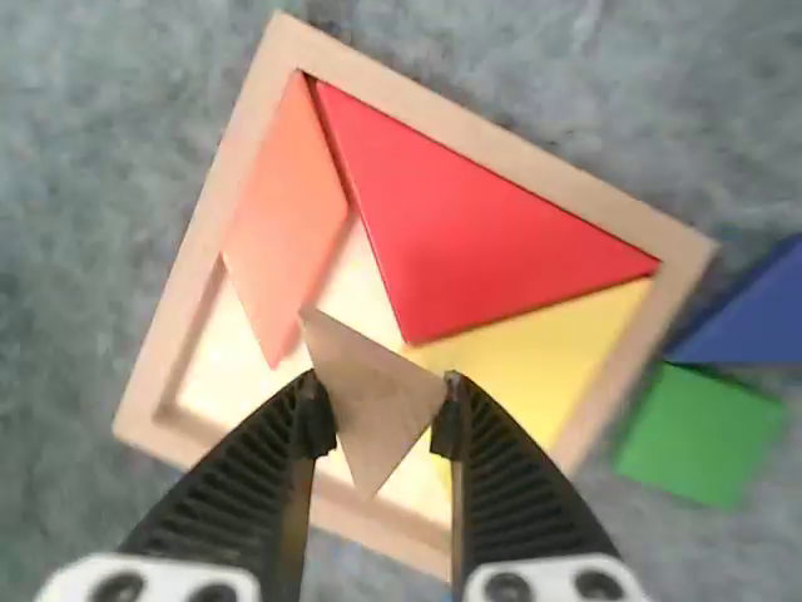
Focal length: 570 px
- est. distance the square wooden tray at (189,295) to the red triangle at (464,240) (cm): 7.4
- d(the green square at (696,433), the yellow triangle at (552,364)) (cm): 4.5
- the green square at (696,433) - width (cm): 3.7
